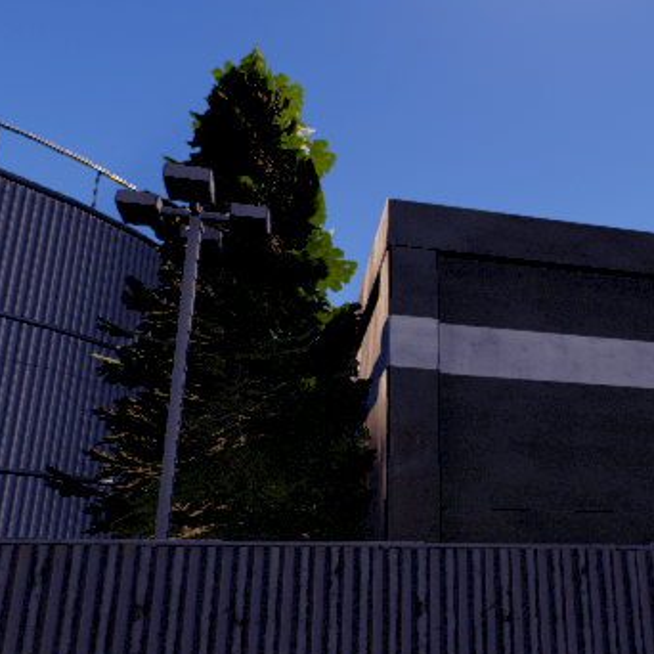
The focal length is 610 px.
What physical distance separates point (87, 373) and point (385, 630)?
35.6ft

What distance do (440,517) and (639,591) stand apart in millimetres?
4741

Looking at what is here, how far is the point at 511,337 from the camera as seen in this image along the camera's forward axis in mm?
11792

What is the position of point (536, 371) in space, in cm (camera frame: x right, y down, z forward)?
(415, 89, 1156)

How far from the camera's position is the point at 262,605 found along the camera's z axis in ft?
17.8

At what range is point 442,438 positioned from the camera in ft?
35.8

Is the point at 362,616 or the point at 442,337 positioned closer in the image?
the point at 362,616

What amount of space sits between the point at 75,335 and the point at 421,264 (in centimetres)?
781

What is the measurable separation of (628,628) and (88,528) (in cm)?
1145

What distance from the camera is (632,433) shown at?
11.2 m

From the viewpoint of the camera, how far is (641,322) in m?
12.2

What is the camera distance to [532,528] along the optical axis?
10.4m

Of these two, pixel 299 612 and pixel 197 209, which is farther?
pixel 197 209

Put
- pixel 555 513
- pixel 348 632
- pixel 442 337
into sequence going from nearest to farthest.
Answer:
1. pixel 348 632
2. pixel 555 513
3. pixel 442 337

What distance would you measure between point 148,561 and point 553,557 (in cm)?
387

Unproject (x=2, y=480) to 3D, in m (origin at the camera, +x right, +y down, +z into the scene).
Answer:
(-6.17, 3.07, 12.65)

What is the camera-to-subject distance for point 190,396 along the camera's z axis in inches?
484

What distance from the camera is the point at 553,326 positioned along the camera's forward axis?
39.3 feet

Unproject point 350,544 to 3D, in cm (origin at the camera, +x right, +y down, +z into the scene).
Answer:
(24, 208, 566)

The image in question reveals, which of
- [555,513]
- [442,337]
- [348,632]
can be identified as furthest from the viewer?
[442,337]

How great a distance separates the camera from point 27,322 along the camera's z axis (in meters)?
13.8

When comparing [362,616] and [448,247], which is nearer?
[362,616]

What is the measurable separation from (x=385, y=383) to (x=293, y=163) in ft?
23.6
